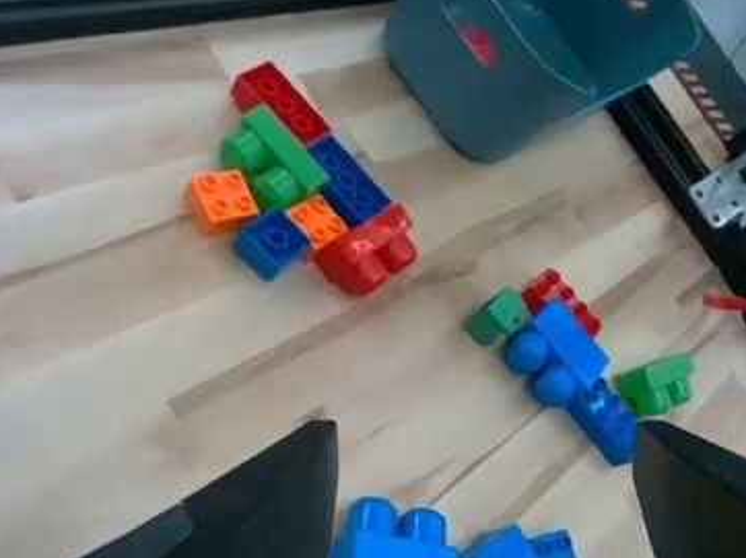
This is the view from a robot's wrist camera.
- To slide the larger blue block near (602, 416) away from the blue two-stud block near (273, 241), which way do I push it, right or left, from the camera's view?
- Right.
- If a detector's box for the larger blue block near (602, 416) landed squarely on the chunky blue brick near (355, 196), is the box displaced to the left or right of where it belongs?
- Left.
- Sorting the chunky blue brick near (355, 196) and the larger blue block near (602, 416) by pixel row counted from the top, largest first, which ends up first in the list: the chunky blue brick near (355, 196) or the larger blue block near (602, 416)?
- The larger blue block.
